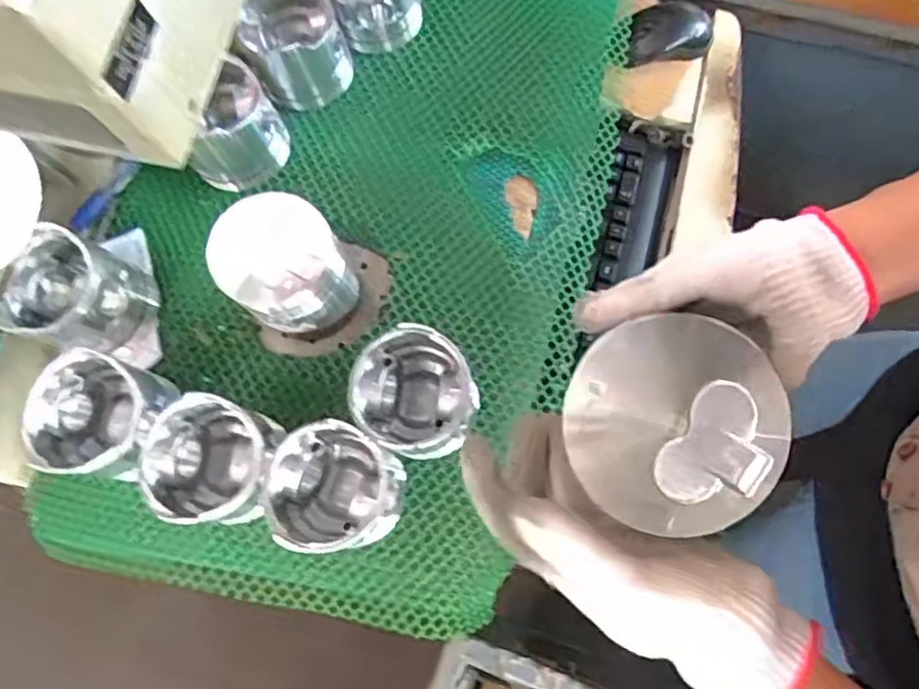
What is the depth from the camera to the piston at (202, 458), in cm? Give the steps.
Opposite edges: (144, 438), (285, 437)
Physical size parallel to the image plane ≈ 10.9 cm
Size in pixels = √((285 - 144)² + (438 - 437)²) = 141 px
Focal length ≈ 700 px
Depth = focal length · physical size / size in pixels = 700 · 10.9 / 141 = 54.1 cm
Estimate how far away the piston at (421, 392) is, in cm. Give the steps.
Opposite edges: (413, 323), (413, 460)
Physical size parallel to the image plane ≈ 10.8 cm
Size in pixels = 460 - 323 = 137 px
Depth = focal length · physical size / size in pixels = 700 · 10.8 / 137 = 55.2 cm
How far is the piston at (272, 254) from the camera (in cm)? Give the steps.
Opposite edges: (206, 264), (351, 265)
Physical size parallel to the image plane ≈ 11.5 cm
Size in pixels = √((351 - 206)² + (265 - 264)²) = 145 px
Depth = focal length · physical size / size in pixels = 700 · 11.5 / 145 = 55.5 cm
